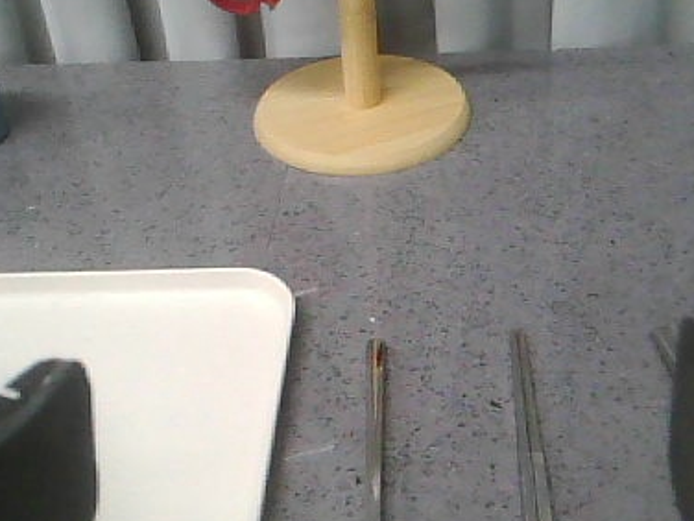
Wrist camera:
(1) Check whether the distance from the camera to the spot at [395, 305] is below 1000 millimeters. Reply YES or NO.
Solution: YES
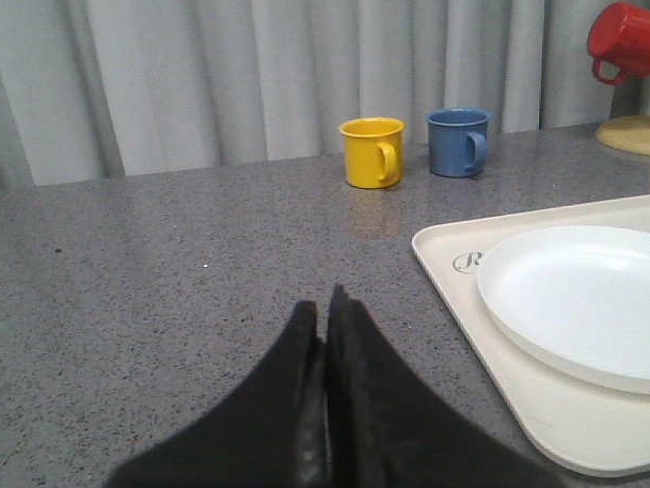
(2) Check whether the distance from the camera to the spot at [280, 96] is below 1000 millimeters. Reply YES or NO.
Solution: YES
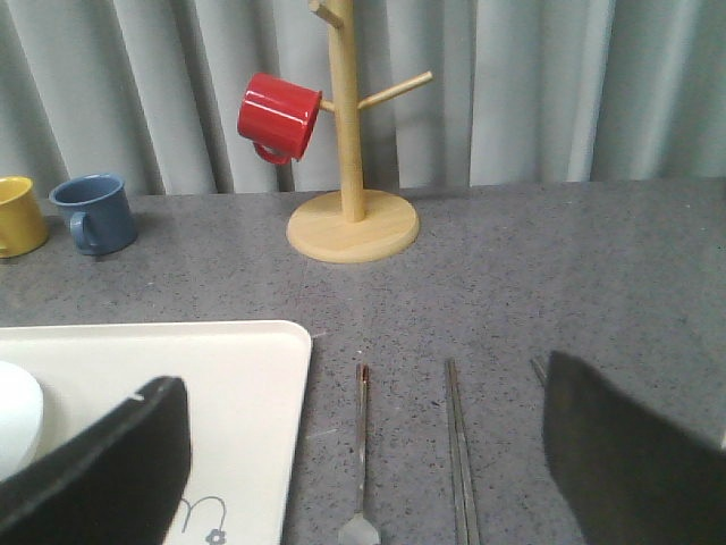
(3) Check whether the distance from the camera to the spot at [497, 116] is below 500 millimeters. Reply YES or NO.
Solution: NO
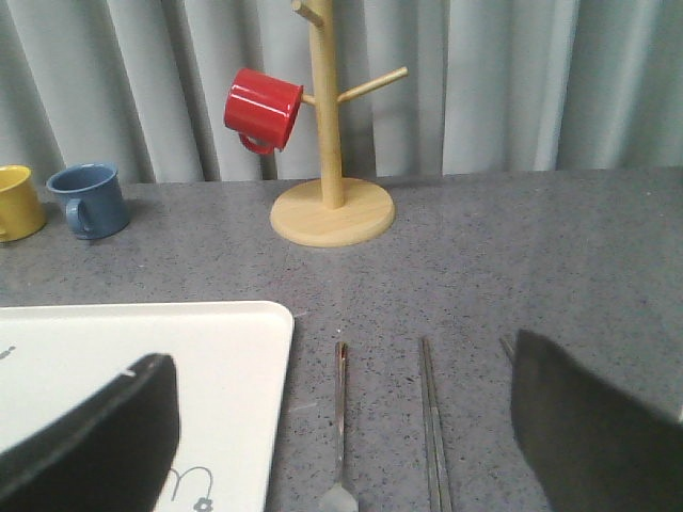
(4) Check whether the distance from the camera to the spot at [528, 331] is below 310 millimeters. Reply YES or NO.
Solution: NO
